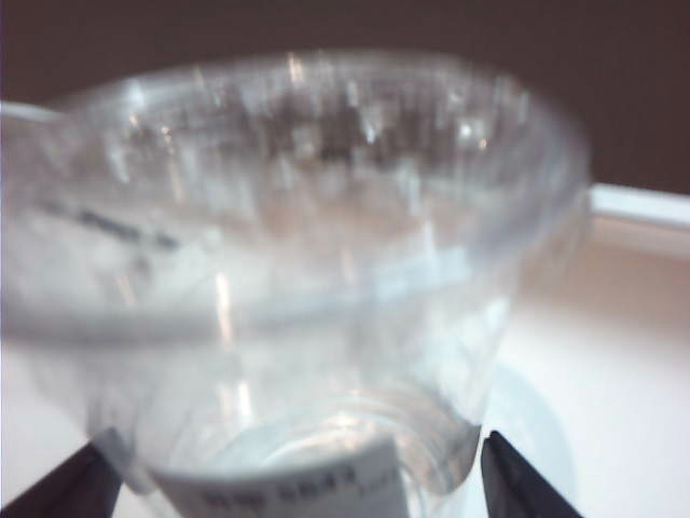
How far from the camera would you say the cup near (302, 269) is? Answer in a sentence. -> It's about 266 millimetres away.
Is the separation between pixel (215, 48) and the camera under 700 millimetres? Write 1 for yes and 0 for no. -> 1
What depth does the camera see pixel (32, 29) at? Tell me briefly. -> 470 millimetres, roughly.
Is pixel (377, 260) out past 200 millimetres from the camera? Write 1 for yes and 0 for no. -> 1
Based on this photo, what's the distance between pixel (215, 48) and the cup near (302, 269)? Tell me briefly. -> 199 millimetres
